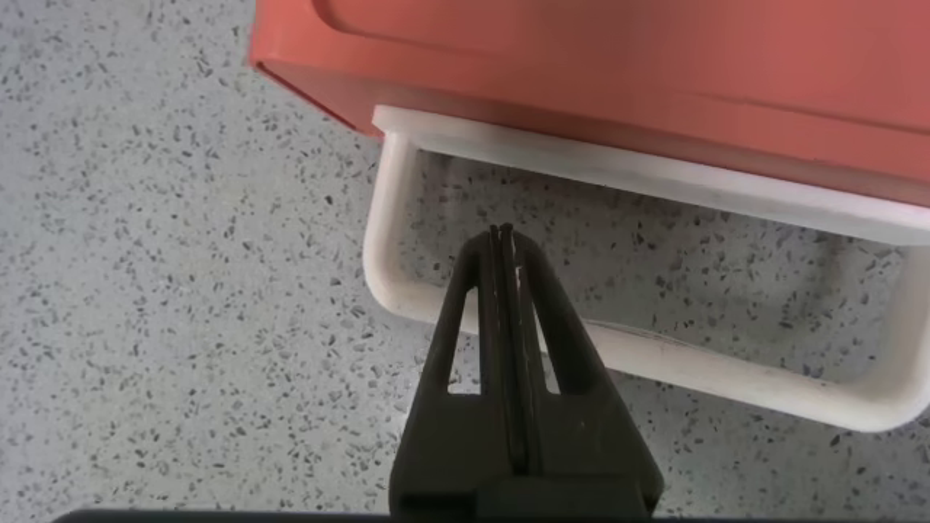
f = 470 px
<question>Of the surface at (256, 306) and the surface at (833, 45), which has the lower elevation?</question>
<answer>The surface at (256, 306).</answer>
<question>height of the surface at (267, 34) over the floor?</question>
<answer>79mm.</answer>
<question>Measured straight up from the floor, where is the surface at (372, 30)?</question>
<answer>78mm.</answer>
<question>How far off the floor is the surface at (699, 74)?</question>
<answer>77mm.</answer>
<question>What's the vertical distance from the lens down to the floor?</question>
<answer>171mm.</answer>
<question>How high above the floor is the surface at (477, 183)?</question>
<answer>0mm.</answer>
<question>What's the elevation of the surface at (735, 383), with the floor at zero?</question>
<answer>46mm.</answer>
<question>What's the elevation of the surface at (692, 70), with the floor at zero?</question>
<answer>77mm.</answer>
